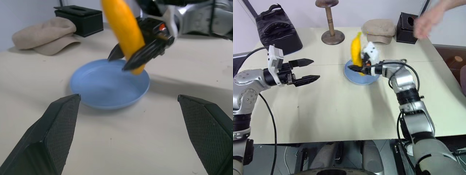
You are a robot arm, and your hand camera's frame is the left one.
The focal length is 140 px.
**Question:** Where along the depth axis is the plate at (95, 85), counting from the camera?
(a) 26.4 in
(b) 13.8 in
**Answer:** (b)

**Question:** please estimate depth for the spot at pixel (87, 27)
(a) 24.3 in
(b) 45.8 in
**Answer:** (a)

**Question:** What's the range from the camera to the banana at (125, 33)?
(a) 17.1 in
(b) 8.2 in
**Answer:** (b)

